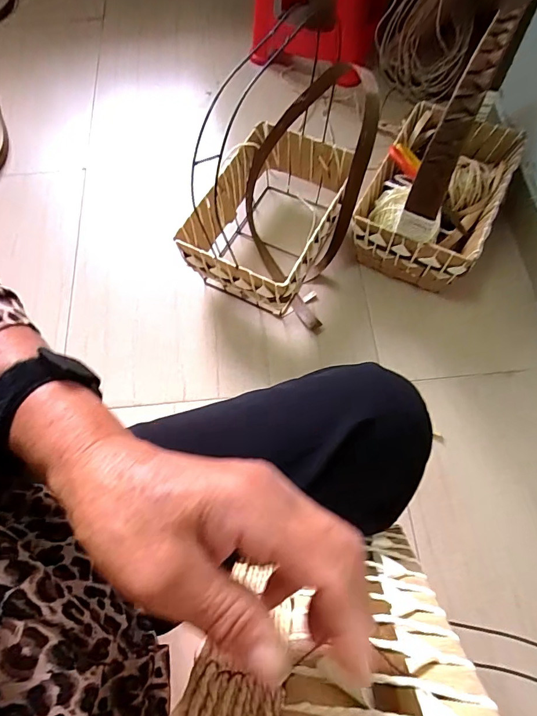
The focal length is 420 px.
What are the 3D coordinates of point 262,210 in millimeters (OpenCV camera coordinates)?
(-13, -350, 1002)

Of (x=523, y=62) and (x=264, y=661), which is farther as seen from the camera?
(x=523, y=62)

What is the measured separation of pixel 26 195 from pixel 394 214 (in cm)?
86.5

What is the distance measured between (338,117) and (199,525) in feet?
4.023

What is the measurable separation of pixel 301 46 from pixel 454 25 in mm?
368

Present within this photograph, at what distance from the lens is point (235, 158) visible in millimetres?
847

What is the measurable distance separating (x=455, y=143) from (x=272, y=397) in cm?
44.5

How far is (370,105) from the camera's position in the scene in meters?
0.630

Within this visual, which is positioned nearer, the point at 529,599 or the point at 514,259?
the point at 529,599

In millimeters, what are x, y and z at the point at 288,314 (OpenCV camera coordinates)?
(40, -87, 847)

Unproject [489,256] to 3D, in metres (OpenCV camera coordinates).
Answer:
(0.468, -0.215, 0.889)

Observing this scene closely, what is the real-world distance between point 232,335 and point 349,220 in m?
0.317

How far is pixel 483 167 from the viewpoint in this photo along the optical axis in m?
0.880

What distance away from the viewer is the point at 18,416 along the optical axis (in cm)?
20.3

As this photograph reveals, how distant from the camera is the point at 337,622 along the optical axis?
15.6cm

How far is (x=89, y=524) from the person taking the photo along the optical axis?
17.1cm

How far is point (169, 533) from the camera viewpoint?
159 mm

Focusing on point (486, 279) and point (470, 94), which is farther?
point (486, 279)

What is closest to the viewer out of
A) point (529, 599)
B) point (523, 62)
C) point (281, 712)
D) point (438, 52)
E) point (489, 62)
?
point (281, 712)

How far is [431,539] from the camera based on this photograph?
26.91 inches

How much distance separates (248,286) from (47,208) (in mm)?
639

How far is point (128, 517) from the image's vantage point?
165 millimetres

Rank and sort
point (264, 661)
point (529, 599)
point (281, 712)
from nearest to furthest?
point (264, 661) < point (281, 712) < point (529, 599)
